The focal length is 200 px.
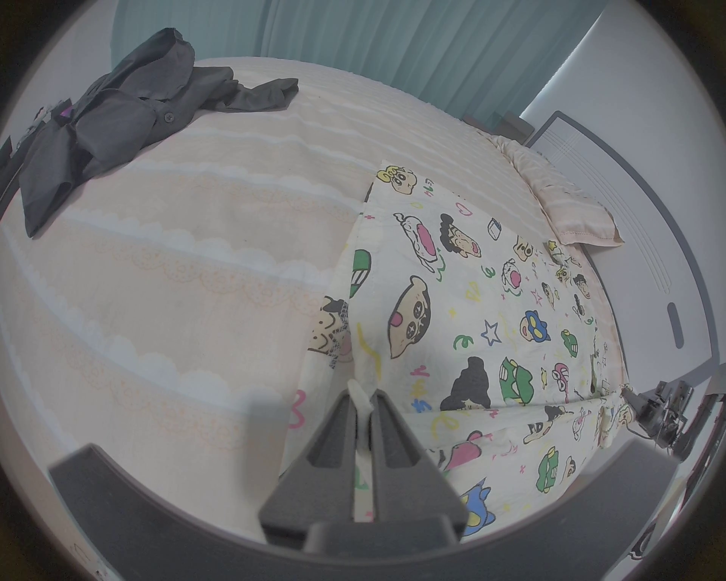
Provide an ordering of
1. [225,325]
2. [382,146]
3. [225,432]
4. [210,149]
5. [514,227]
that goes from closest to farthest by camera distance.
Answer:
[225,432], [225,325], [210,149], [382,146], [514,227]

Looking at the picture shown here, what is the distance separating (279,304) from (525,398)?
0.669 ft

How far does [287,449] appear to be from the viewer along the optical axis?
7.2 cm

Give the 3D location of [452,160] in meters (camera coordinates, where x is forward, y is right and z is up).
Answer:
(0.312, 0.175, 0.249)

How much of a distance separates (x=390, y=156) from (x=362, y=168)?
6.9 centimetres

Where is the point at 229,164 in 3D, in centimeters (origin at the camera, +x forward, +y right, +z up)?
(13.9, -12.0, 11.6)

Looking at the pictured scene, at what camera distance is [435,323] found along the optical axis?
0.13 meters

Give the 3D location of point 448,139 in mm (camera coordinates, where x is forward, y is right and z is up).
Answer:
(399, 223, 388)

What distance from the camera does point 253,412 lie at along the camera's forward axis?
0.248 feet

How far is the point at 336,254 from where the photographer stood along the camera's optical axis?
13.4 cm

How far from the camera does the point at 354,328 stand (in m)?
0.11

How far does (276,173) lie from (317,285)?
0.380 feet

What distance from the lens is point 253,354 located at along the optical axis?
89mm

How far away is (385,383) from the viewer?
0.10 metres

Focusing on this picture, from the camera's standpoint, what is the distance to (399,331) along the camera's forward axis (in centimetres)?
11.3

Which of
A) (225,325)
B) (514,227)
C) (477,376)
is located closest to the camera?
(225,325)

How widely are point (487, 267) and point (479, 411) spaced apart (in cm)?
14.8

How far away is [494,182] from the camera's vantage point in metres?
0.35

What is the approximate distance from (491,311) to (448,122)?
2.675ft

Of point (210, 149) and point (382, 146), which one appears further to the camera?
point (382, 146)

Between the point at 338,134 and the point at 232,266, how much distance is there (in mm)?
224

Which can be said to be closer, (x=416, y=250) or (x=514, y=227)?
(x=416, y=250)

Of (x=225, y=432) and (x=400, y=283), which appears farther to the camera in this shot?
(x=400, y=283)
